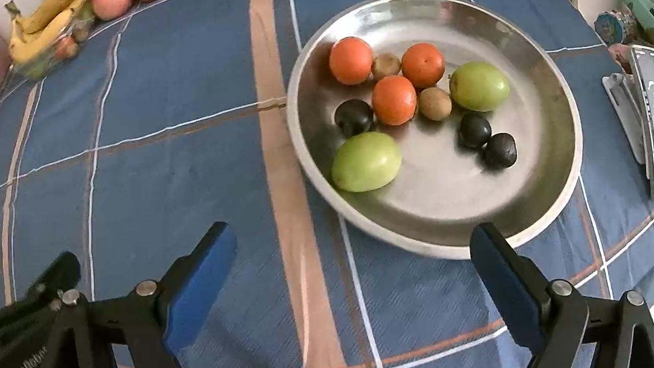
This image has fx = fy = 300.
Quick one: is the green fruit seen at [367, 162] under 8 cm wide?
yes
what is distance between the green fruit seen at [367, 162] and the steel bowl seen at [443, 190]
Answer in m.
about 0.066 m
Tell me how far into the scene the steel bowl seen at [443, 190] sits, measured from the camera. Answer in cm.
about 20.7 cm
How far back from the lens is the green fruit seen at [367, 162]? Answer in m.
about 0.182 m
